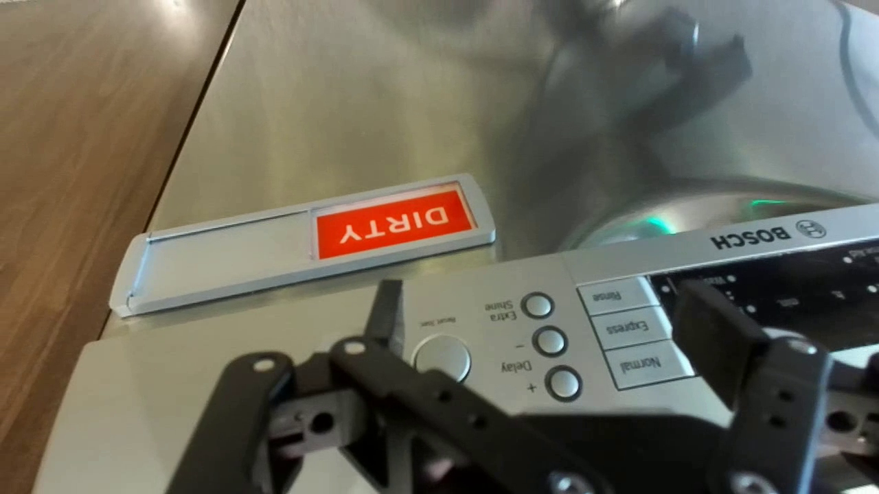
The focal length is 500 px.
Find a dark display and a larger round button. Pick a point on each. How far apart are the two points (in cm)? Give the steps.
Dark display: pixel (811, 296), depth ≈ 19.9 cm
Larger round button: pixel (443, 356), depth ≈ 18.8 cm
Offset in the image plane ≈ 14.6 cm
Depth offset = 19.9 − 18.8 = 1.1 cm
Straight-line distance = √(offset in the image plane² + depth offset²) = √(14.6² + 1.1²) = 14.6 cm
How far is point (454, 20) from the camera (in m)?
0.469
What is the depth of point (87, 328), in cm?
24.0
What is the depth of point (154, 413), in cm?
18.3
